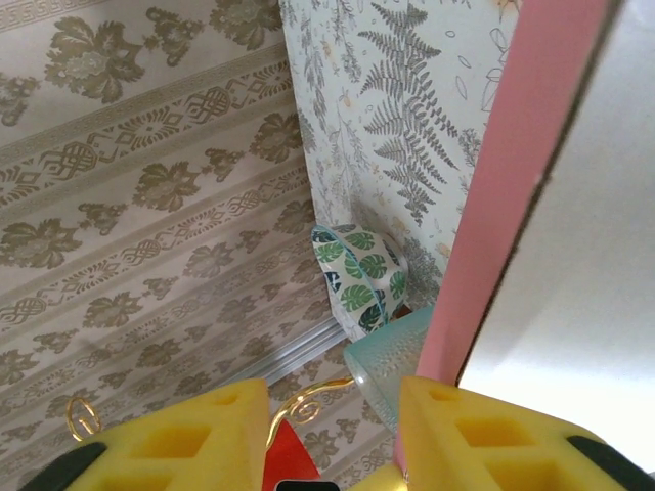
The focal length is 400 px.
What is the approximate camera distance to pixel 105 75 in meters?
0.325

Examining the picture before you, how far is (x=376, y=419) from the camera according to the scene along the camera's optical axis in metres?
0.756

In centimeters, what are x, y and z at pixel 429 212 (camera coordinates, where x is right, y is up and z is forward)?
(7.3, 2.4, 29.6)

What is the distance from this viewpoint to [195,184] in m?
0.447

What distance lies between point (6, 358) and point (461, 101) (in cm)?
55.8

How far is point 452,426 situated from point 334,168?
36.5 centimetres

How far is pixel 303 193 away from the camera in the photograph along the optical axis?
0.551 meters

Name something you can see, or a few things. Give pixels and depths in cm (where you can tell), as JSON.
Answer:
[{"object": "teal cup", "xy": [381, 368], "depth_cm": 27.3}, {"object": "leaf-printed cup", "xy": [358, 268]}, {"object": "gold wire stand", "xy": [307, 394]}, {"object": "paper box", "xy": [512, 194]}]

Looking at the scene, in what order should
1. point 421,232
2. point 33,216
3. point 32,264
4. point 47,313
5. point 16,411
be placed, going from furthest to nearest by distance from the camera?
point 16,411, point 47,313, point 32,264, point 33,216, point 421,232

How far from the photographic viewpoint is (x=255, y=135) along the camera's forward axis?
44.4cm

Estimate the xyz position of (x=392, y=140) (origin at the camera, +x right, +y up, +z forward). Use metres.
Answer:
(0.045, 0.077, 0.292)

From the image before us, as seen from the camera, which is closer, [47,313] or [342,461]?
[47,313]

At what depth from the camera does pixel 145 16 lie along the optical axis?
0.313 meters

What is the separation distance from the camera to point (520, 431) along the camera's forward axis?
6.8cm

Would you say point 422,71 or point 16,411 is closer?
point 422,71

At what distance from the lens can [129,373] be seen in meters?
0.612

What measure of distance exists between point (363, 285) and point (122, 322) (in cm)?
33.5

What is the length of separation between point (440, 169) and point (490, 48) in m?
0.088
